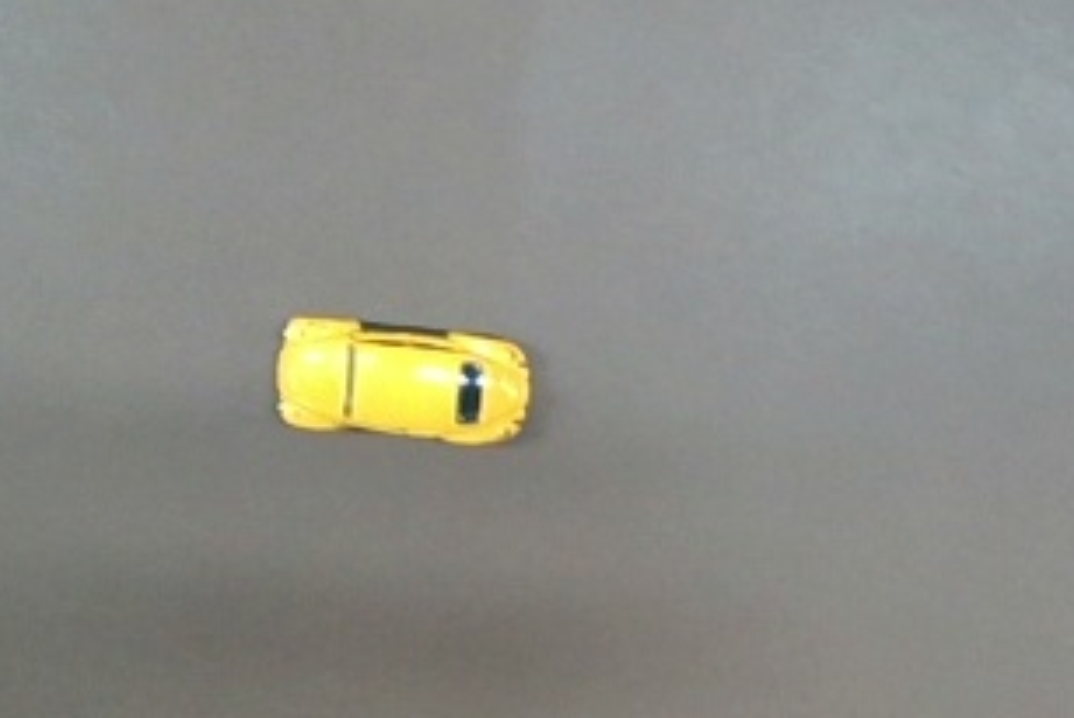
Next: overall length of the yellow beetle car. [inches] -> Roughly 4.1 in.
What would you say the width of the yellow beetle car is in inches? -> Roughly 1.7 in.
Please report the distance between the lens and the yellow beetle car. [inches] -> Roughly 21.7 in.
